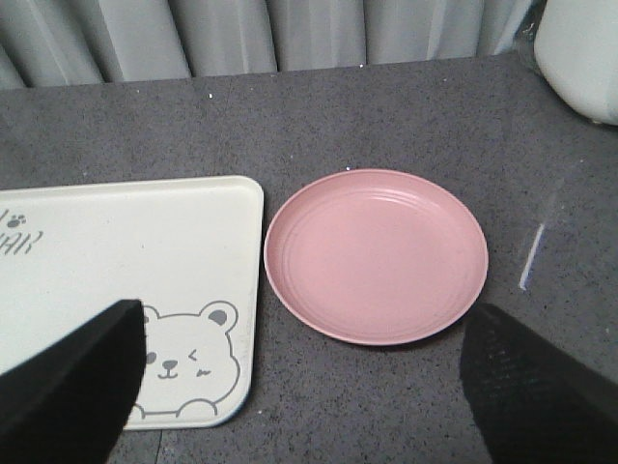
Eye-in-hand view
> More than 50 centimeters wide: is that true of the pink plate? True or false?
False
